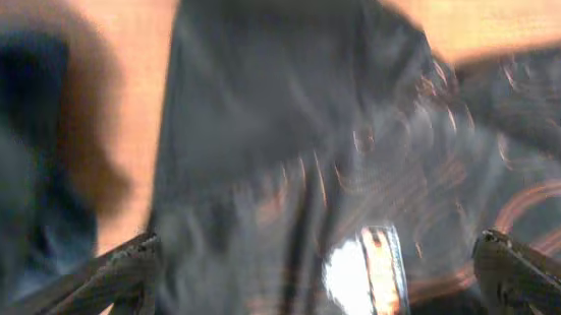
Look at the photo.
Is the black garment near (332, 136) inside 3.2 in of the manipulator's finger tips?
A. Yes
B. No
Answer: B
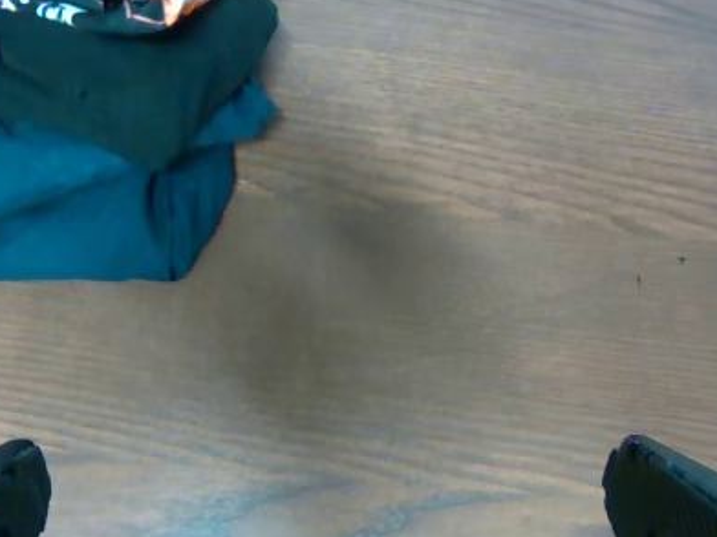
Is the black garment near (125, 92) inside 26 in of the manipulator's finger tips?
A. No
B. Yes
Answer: B
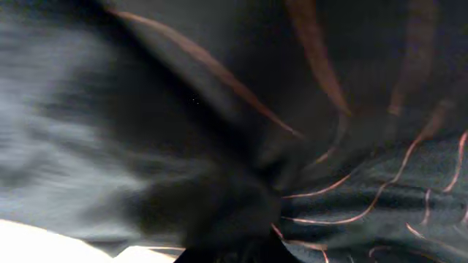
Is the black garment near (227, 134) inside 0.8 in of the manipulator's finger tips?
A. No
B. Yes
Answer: A
